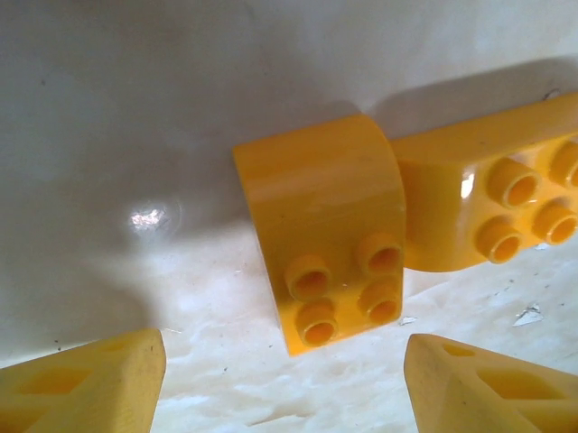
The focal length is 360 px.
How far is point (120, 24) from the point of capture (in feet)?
0.200

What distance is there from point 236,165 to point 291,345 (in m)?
0.048

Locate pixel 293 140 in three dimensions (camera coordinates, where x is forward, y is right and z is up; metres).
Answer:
(0.076, 0.002, 0.017)

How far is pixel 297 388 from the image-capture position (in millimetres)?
134

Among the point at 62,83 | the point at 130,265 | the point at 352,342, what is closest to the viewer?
the point at 62,83

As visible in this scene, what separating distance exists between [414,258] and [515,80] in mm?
51

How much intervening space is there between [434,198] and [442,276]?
0.052 metres

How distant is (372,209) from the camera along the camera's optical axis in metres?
0.072

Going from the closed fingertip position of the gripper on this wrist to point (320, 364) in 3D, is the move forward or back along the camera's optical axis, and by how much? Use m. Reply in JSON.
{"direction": "forward", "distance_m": 0.036}

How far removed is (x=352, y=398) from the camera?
14.8cm

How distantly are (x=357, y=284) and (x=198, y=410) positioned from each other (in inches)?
3.28

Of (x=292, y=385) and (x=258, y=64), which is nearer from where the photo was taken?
(x=258, y=64)

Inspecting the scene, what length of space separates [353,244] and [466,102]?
47mm

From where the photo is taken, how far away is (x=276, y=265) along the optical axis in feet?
0.243

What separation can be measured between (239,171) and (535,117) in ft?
0.236

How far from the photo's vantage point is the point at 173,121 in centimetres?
7.2

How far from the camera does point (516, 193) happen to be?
0.260 feet

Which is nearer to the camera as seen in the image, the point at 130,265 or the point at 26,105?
the point at 26,105

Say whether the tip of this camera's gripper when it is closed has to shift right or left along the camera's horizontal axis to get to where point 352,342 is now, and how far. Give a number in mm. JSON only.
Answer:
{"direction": "right", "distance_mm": 24}

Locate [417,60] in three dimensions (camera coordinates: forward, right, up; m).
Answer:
(0.078, 0.030, 0.035)

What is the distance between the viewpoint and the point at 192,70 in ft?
0.222

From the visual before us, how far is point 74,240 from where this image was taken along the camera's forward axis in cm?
7.9

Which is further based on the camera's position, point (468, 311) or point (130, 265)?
point (468, 311)

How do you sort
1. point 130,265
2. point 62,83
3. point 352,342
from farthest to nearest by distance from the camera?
point 352,342 → point 130,265 → point 62,83

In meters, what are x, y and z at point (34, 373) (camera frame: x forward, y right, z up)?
(0.068, -0.048, -0.030)

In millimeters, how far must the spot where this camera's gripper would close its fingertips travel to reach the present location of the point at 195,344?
30

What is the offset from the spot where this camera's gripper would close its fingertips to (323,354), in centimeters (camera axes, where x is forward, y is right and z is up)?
(3.3, 1.4, -1.4)
